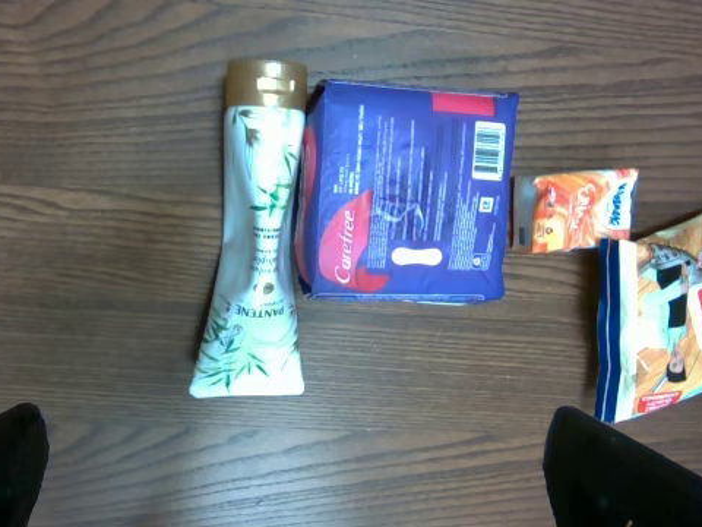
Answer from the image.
Along the approach axis only, how far from the fingertips to the blue pack?
A: 104 mm B: 186 mm
=> B
Along the approach axis only, how far from the fingertips to the snack packet at pixel (676,319)?
A: 207 mm B: 651 mm C: 303 mm D: 444 mm
=> A
left or right of the gripper, the blue pack?
A: left B: right
=> B
By how much, and which way, is the snack packet at pixel (676,319) off to the side of the gripper?
A: left 269 mm B: right 269 mm
=> B
